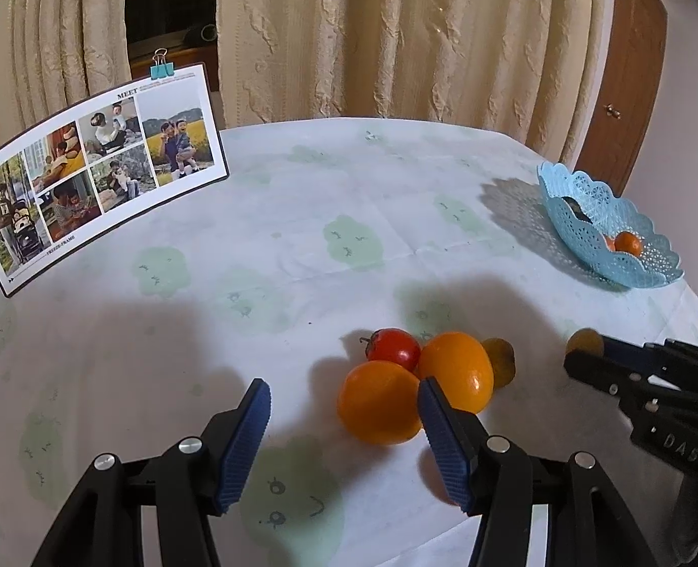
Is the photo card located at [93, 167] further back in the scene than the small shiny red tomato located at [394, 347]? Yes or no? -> Yes.
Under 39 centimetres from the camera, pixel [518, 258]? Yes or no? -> Yes.
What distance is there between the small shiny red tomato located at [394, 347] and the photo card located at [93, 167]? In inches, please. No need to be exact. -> 13 inches.
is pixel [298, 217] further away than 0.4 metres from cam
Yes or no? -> No.
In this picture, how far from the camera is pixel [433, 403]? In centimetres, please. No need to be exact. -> 10 centimetres.
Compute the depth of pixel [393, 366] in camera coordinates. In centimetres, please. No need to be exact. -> 13 centimetres.
